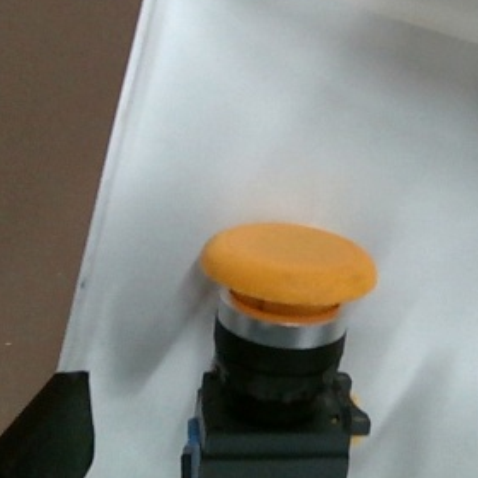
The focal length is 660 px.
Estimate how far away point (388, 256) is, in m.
0.17
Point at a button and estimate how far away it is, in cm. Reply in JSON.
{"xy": [291, 265], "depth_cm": 14.1}
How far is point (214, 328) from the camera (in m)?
0.15
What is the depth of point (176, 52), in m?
0.14
